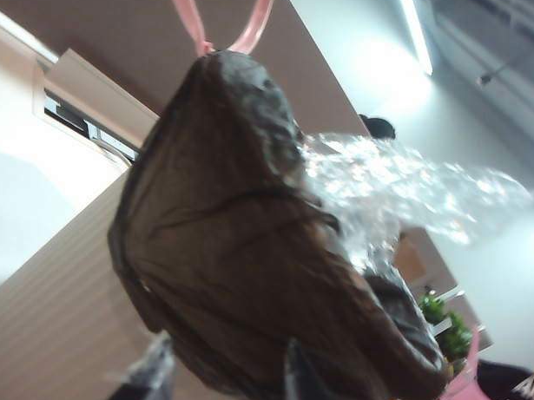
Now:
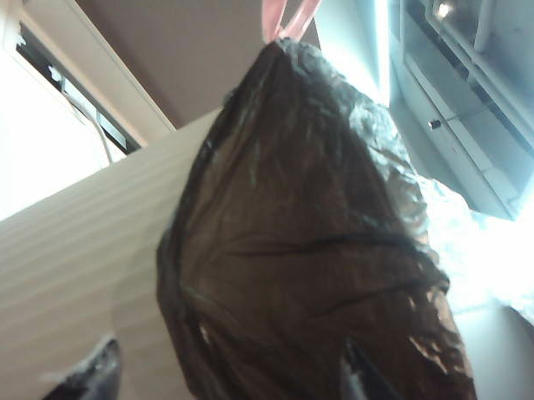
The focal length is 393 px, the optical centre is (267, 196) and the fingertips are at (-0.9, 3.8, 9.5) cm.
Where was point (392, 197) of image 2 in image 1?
[271, 159]
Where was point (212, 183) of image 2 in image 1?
[146, 179]
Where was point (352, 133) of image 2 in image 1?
[241, 116]
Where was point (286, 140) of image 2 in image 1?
[193, 135]
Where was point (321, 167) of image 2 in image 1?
[218, 148]
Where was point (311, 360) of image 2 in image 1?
[227, 293]
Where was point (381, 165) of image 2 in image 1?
[260, 136]
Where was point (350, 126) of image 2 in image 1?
[239, 112]
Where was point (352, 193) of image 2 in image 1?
[240, 162]
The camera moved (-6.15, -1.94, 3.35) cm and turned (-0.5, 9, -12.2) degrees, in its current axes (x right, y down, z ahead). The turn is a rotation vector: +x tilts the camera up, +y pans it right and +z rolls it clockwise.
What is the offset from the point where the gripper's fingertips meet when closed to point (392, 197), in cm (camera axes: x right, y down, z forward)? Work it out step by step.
In image 1: (271, 159)
Lens distortion: small
With the camera's turn undone = (271, 159) rotated by (0.5, -9, 12.2) degrees = (218, 150)
Shift in x = 218 - 392 = -174 px
Pixels from centre = 218 - 267 = -49 px
Depth = (focal length * move right - pixels from centre * move ahead) / shift = (393 * (-6.15) - (-49) * 3.35) / (-174) = (-2416.95 - (-164.15)) / (-174) = -2252.8 / (-174) = 12.9 cm
Right of the camera = (x - centre x) * depth / focal length = (392 - 267) * 12.9 / 393 = 4.1 cm
Down from the camera = (y - centre y) * depth / focal length = (197 - 196) * 12.9 / 393 = 0.0 cm
From the fingertips = (right, down, depth) - fingertips = (4.1, 0.0, 12.9) - (-0.9, 3.8, 9.5) = (5.0, -3.8, 3.4) cm
Between the fingers? no
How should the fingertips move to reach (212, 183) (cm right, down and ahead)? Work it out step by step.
In image 1: (146, 179)
Lens distortion: small
With the camera's turn undone = (146, 179) rotated by (0.5, -9, 12.2) degrees = (82, 141)
Shift in x = 82 - 212 = -130 px
Pixels from centre = 82 - 267 = -185 px
Depth = (focal length * move right - pixels from centre * move ahead) / shift = (393 * (-6.15) - (-185) * 3.35) / (-130) = (-2416.95 - (-619.75)) / (-130) = -1797.2 / (-130) = 13.8 cm
Right of the camera = (x - centre x) * depth / focal length = (212 - 267) * 13.8 / 393 = -1.9 cm
Down from the camera = (y - centre y) * depth / focal length = (183 - 196) * 13.8 / 393 = -0.5 cm
From the fingertips = (right, down, depth) - fingertips = (-1.9, -0.5, 13.8) - (-0.9, 3.8, 9.5) = (-1.0, -4.3, 4.3) cm
Between the fingers? no
